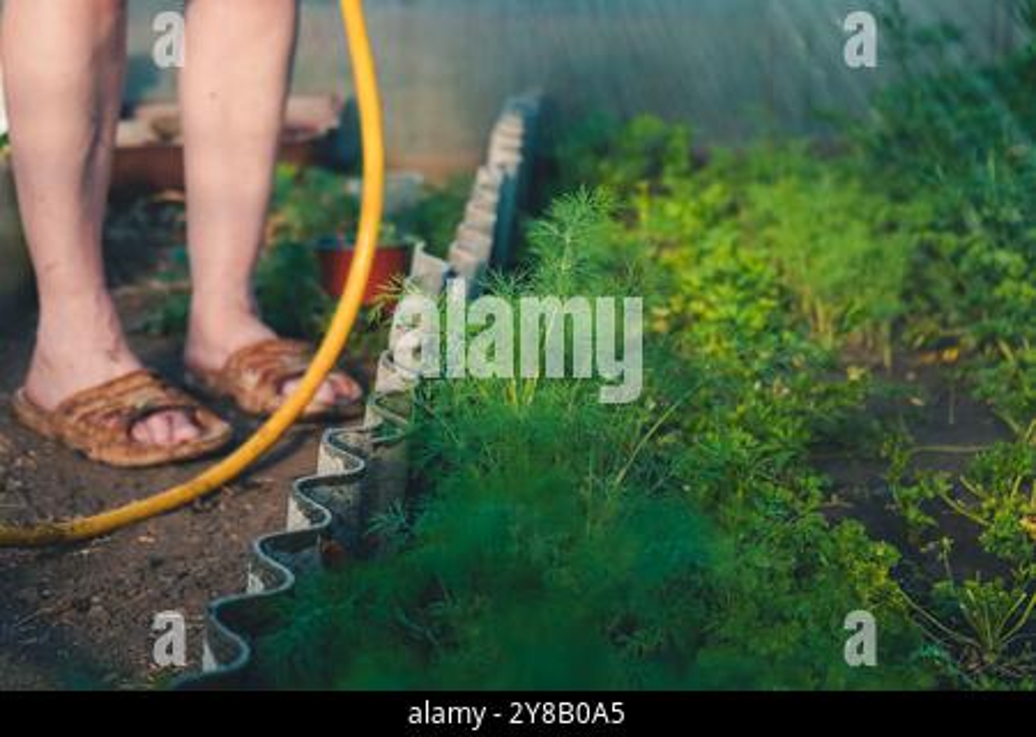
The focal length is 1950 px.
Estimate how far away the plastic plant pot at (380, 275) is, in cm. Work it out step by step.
Edge pixels: (316, 254), (411, 254)
Real size ≈ 20.4 cm
Size in pixels = 411 - 316 = 95 px
Distance = focal length · real size / size in pixels = 1950 · 20.4 / 95 = 418.7 cm
